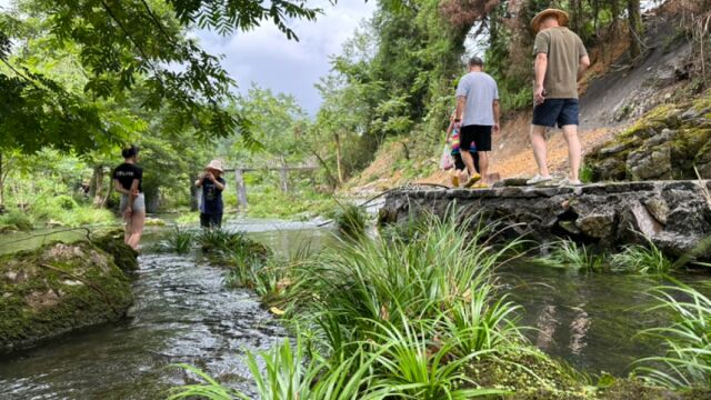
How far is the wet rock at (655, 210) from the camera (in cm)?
406.6
